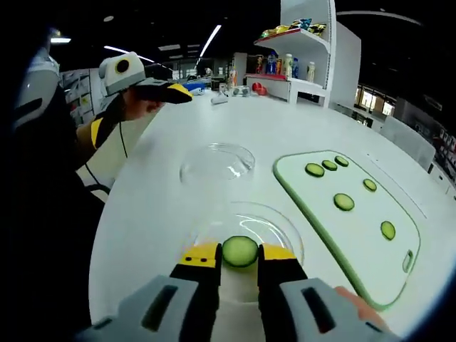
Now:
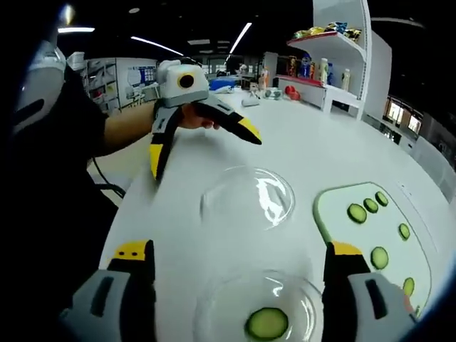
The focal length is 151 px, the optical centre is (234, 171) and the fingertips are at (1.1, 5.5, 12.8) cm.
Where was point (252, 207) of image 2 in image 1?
[220, 168]
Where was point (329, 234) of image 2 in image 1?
[288, 184]
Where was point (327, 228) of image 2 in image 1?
[286, 180]
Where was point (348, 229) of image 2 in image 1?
[306, 181]
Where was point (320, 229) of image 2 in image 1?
[280, 181]
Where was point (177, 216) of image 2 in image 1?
[162, 182]
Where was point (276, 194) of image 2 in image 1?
[239, 158]
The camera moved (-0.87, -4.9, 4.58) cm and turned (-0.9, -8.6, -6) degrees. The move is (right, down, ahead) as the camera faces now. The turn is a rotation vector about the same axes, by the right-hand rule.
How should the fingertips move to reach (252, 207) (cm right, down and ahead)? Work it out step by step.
Match in image 1: (220, 168)
Lens distortion: small
With the camera's turn undone = (220, 168) rotated by (0.9, 8.6, 6) degrees = (243, 165)
Disparity in y = 165 - 207 = -42 px
Pixels from centre = 165 - 171 = -6 px
Depth = (focal length × move down - pixels from centre × move ahead) / disparity = (151 × (-4.9) - (-6) × 4.58) / (-42) = (-739.9 - (-27.48)) / (-42) = -712.42 / (-42) = 17.0 cm
Right of the camera ≈ 2.1 cm
Down from the camera ≈ 4.2 cm
From the fingertips = (right, down, depth) - fingertips = (2.1, 4.2, 17.0) - (1.1, 5.5, 12.8) = (1.0, -1.3, 4.2) cm
Would closing now pinch that exact spot? no
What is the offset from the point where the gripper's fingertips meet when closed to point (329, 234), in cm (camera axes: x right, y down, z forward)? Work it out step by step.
Match in image 1: (288, 184)
Lens distortion: too large to triangulate
Estimated depth ≈ 13.3 cm
Right of the camera ≈ 10.6 cm
Down from the camera ≈ 7.0 cm
From the fingertips = (right, down, depth) - fingertips = (10.6, 7.0, 13.3) - (1.1, 5.5, 12.8) = (9.5, 1.5, 0.5) cm
Would closing now pinch that exact spot? no
